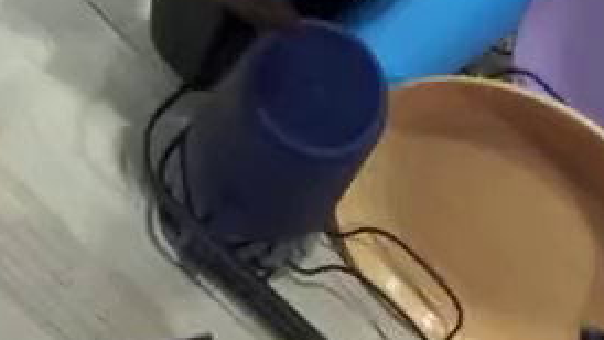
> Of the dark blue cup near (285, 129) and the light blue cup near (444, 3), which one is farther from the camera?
the light blue cup
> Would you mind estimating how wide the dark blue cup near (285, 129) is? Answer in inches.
approx. 2.3 inches
